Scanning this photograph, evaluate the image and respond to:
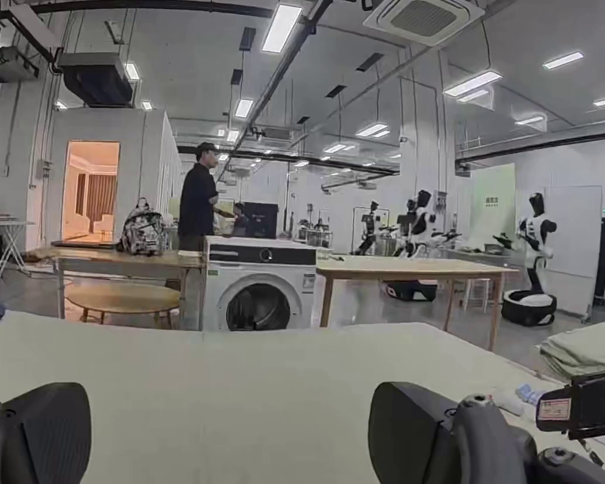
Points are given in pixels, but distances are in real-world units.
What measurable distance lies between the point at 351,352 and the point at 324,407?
0.377m

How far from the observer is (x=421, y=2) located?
2.768m

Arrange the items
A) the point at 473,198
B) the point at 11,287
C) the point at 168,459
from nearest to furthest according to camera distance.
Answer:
the point at 168,459 < the point at 11,287 < the point at 473,198

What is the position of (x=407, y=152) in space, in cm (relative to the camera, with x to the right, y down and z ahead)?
(243.0, -196.8, 723.7)

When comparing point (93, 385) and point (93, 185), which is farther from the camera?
point (93, 185)

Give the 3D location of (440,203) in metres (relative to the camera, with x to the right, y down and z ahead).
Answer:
(3.018, -0.797, 6.901)

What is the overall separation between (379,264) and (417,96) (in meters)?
6.074

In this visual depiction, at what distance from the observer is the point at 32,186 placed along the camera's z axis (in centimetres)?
462.0

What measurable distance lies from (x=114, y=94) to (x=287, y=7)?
3.768 m

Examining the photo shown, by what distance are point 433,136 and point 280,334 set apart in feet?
23.016

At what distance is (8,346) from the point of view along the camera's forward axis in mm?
642

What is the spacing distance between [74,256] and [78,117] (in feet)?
18.478

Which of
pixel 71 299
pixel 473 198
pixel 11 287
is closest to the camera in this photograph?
pixel 71 299

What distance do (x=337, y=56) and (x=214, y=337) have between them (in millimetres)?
8286

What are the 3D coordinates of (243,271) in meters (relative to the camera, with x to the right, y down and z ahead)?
(-0.301, 0.154, 1.683)

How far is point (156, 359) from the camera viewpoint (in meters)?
0.848

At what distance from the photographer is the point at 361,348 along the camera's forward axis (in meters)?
1.131

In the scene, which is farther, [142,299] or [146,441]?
[142,299]

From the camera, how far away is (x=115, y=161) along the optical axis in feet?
18.992

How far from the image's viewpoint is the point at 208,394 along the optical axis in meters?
0.712

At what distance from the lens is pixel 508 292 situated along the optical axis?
384.3 cm

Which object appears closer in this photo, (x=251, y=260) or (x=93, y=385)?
(x=93, y=385)

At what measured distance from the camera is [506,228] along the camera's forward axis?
15.284 ft
